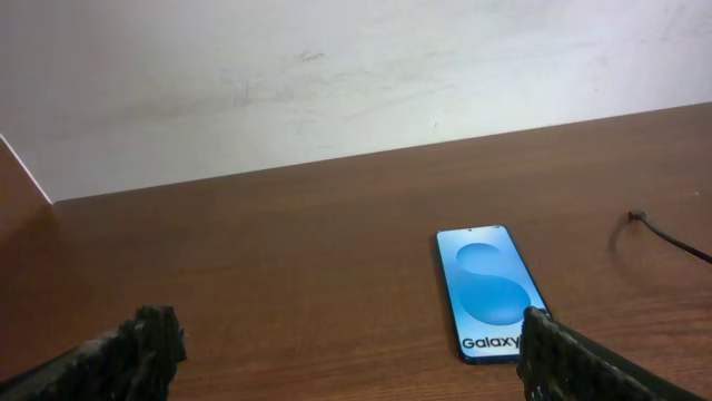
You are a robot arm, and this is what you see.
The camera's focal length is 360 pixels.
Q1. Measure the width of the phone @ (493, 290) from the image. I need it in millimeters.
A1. 74 mm

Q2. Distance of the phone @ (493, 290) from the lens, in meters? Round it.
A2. 0.31 m

